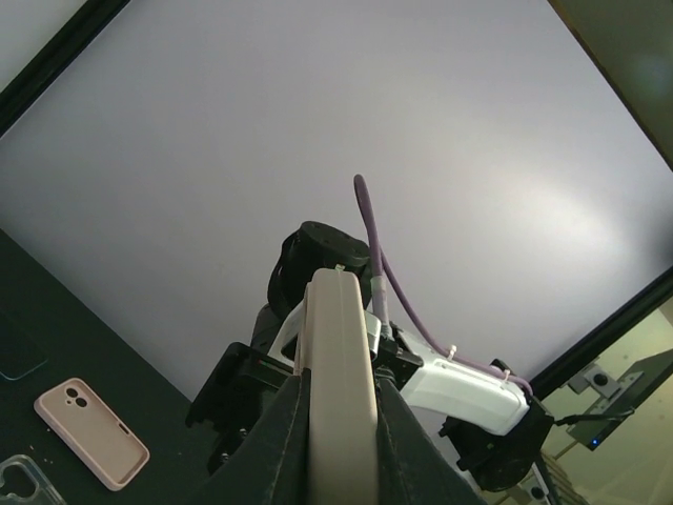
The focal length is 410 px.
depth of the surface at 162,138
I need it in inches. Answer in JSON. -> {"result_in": 27.7}
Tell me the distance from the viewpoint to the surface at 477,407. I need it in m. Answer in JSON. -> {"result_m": 0.416}
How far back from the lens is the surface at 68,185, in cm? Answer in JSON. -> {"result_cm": 70.6}
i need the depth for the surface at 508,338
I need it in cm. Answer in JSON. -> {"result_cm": 78.5}
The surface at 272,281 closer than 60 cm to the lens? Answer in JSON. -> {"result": true}
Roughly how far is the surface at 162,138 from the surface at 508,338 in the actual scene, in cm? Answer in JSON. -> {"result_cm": 72.6}
